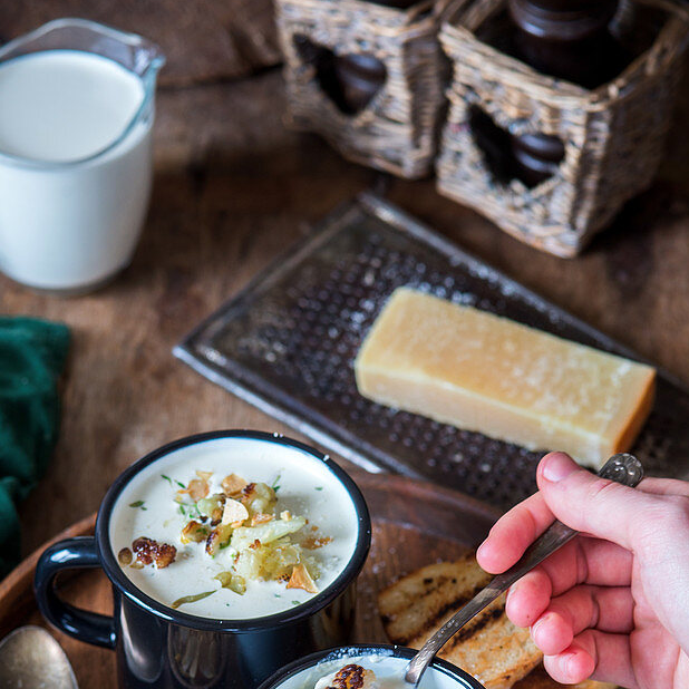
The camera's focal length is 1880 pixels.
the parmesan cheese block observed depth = 812 mm
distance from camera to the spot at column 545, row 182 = 898 mm
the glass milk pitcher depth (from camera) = 866 mm
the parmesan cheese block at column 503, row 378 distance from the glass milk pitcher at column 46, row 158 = 236 mm
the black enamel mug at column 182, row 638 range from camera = 620 mm
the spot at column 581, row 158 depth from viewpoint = 860 mm
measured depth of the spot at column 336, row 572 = 636 mm
